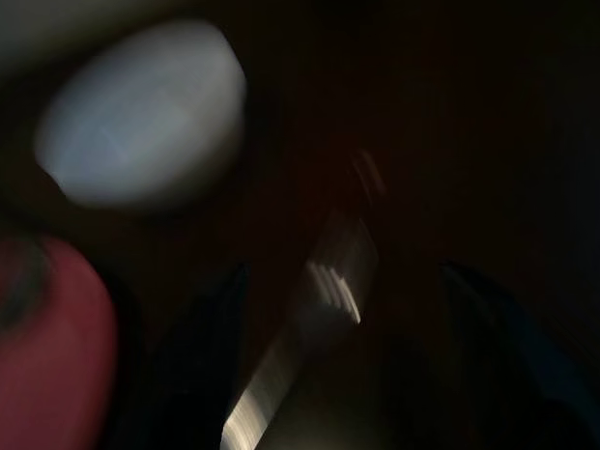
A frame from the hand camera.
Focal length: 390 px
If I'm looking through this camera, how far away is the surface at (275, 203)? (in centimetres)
23.0 cm
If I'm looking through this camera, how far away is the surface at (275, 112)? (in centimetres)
27.6 cm
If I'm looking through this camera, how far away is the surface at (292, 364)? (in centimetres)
17.3 cm
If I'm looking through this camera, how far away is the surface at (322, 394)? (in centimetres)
16.1 cm
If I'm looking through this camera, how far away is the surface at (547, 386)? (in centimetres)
6.6 cm
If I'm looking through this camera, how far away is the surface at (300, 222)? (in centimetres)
21.6 cm
